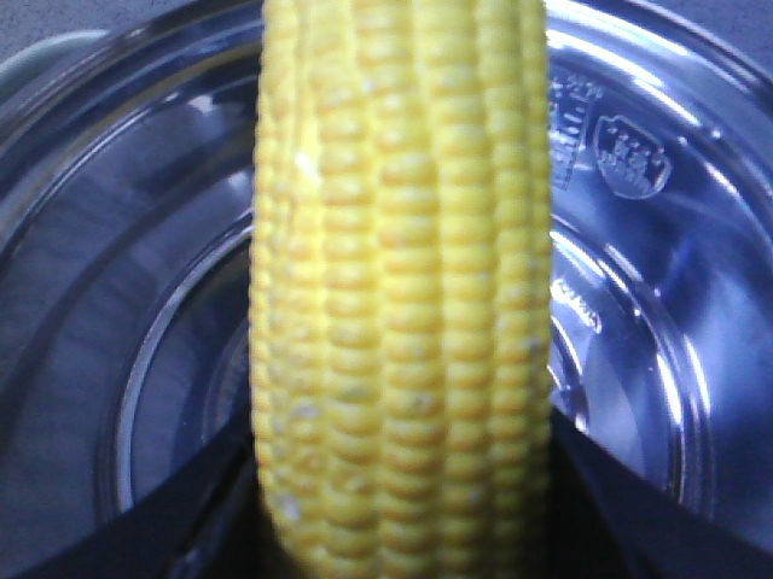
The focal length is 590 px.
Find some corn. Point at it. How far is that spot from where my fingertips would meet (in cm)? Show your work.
Where the fingertips would meet: pixel (397, 438), depth ≈ 11.7 cm
Corn: pixel (401, 325), depth ≈ 7.2 cm
Ahead = object depth − fingertip depth = 7.2 − 11.7 = -4.5 cm
Right of the fingertips ≈ -0.1 cm
Down from the fingertips ≈ -2.6 cm
Straight-line distance = √(ahead² + right² + down²) = √((-4.5)² + (-0.1)² + (-2.6)²) = 5.2 cm
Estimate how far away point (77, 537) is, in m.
0.178
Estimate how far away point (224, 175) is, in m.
0.215
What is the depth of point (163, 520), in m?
0.071
